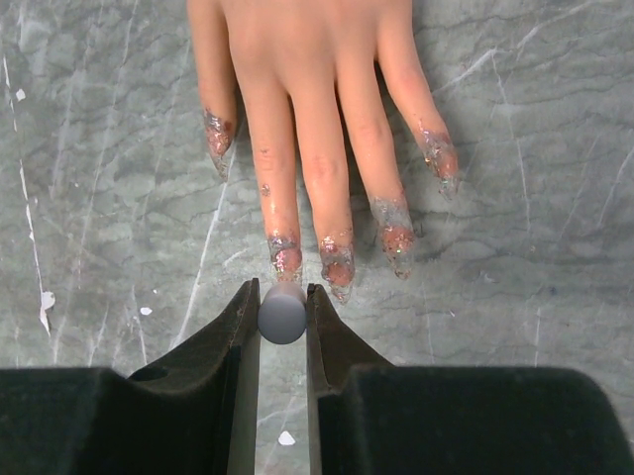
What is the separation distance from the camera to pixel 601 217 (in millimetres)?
160

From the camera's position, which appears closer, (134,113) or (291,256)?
(291,256)

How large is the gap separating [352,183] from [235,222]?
2.46 inches

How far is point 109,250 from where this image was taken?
0.796 feet

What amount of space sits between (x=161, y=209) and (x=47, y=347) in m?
0.148

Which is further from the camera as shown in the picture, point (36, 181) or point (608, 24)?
point (36, 181)

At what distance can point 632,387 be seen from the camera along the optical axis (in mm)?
171

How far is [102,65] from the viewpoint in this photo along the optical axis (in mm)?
214

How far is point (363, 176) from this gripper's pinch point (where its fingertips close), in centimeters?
5.4

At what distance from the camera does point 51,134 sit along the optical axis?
236 millimetres

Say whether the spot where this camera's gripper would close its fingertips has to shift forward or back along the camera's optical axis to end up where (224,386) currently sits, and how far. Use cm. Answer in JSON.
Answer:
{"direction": "back", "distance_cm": 7.3}

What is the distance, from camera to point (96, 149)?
9.00 inches

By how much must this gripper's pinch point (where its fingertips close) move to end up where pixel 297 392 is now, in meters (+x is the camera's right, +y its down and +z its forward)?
(0.001, 0.063, 0.075)

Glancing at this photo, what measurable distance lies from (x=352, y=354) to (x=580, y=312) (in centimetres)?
13.0

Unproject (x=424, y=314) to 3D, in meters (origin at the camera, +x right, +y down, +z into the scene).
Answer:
(0.047, 0.034, 0.191)

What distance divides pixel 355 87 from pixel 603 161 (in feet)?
0.304

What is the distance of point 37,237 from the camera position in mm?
260

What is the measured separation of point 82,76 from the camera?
0.722 feet

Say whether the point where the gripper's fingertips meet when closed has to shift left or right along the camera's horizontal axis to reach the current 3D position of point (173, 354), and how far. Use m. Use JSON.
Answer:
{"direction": "left", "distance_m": 0.017}

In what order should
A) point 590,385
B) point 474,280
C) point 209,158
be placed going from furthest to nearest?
point 209,158, point 474,280, point 590,385

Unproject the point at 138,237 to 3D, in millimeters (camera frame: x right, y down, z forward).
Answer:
(-99, 0, 233)

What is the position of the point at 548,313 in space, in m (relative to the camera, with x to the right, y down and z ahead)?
(0.092, 0.030, 0.174)

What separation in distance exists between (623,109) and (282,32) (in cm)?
12.1

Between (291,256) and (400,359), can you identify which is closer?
(291,256)

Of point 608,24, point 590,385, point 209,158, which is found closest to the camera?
point 590,385

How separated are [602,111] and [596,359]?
95mm

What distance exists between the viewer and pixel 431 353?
195 millimetres
